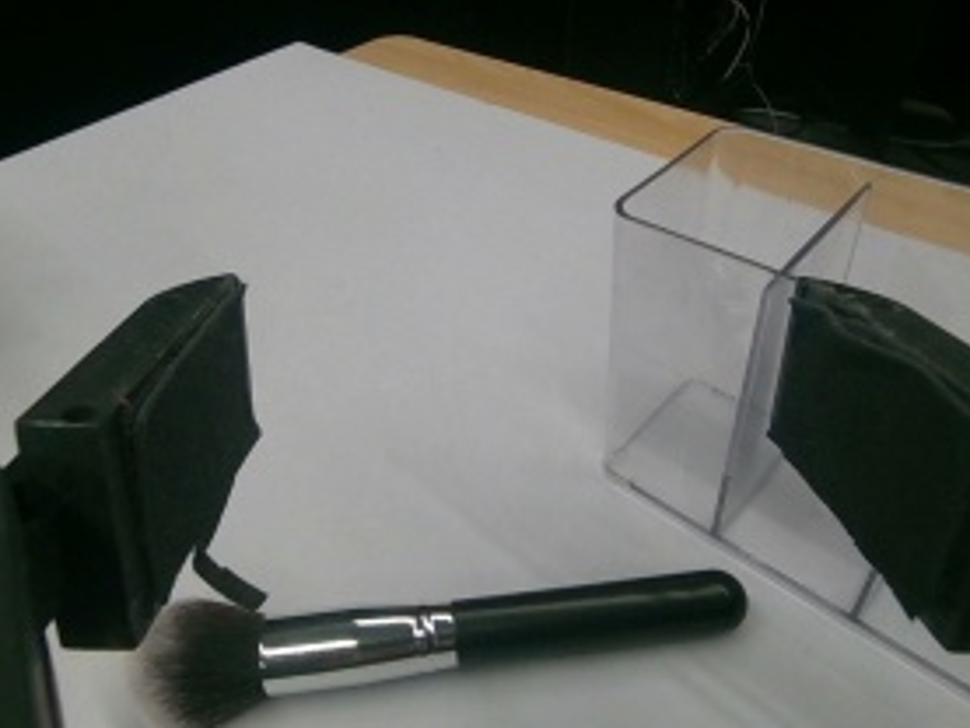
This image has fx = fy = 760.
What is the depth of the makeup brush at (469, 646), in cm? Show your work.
Physical span ~ 15.6 cm
Endpoints: (144, 666), (717, 631)
Apparent span = sqrt((717 - 144)**2 + (666 - 631)**2) = 574 px
Depth = focal length * physical span / apparent span = 760 * 15.6 / 574 = 20.7 cm
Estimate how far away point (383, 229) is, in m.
0.382
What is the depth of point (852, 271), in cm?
21.8
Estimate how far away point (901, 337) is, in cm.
8.1
